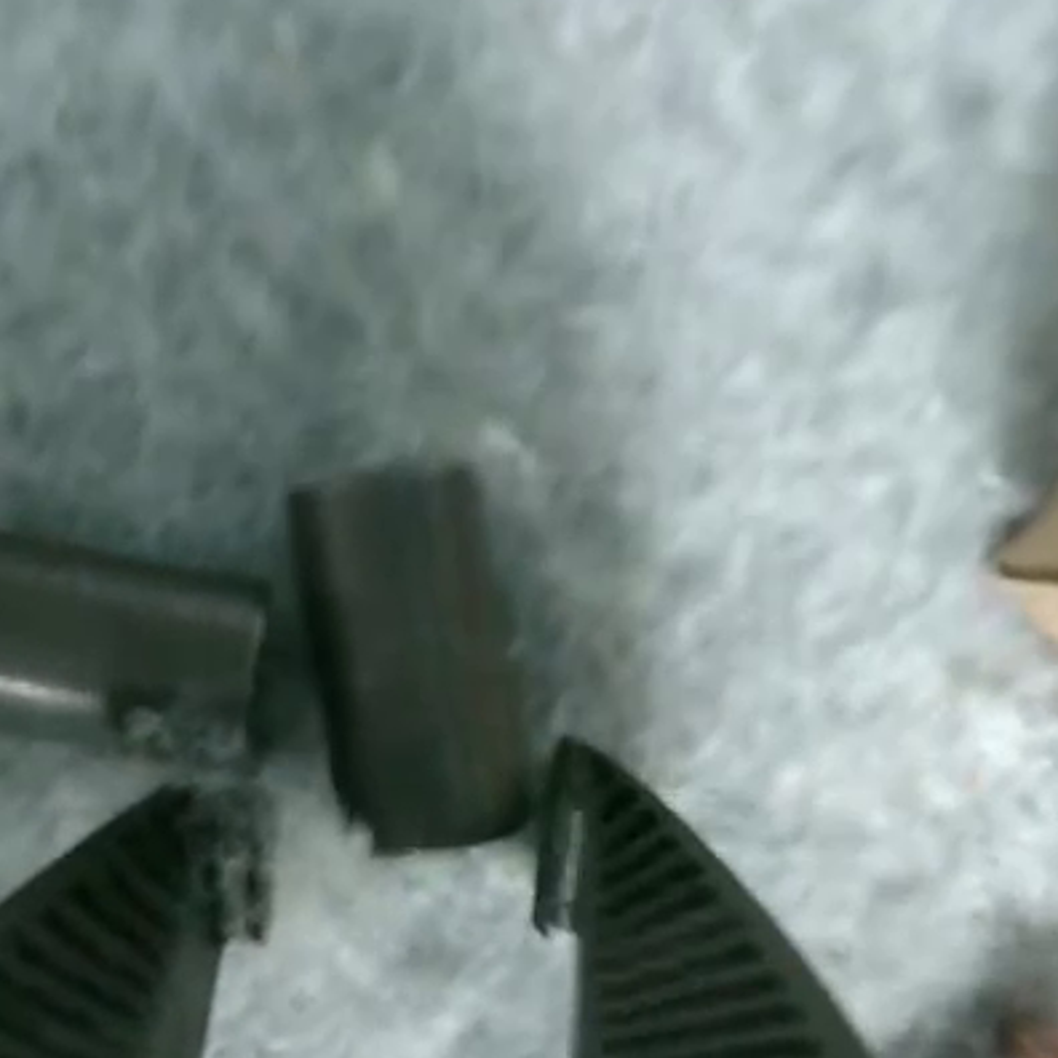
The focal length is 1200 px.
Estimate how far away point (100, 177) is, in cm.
11.0
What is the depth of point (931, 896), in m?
0.123
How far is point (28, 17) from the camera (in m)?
0.108
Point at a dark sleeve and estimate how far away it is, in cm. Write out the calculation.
Location: (404, 653)
Endpoints: (379, 472), (450, 845)
Size in the image = √((450 − 379)² + (845 − 472)²) = 380 px
Physical size ≈ 3.4 cm
Distance = focal length × physical size / size in the image = 1200 × 3.4 / 380 = 10.7 cm
